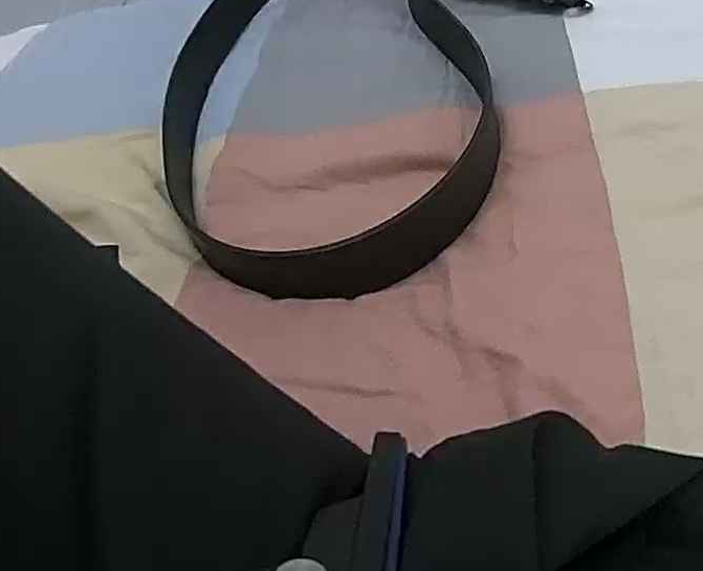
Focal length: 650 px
<question>The black belt @ <331, 77> is how far from the camera (cm)? Format: JSON</question>
<answer>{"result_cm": 34.2}</answer>
<question>Range to the point at <508, 193> (cm)? Format: JSON</question>
<answer>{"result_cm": 25.5}</answer>
<question>How far from the camera would you say the point at <622, 464> is (cm)? Format: JSON</question>
<answer>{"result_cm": 11.8}</answer>
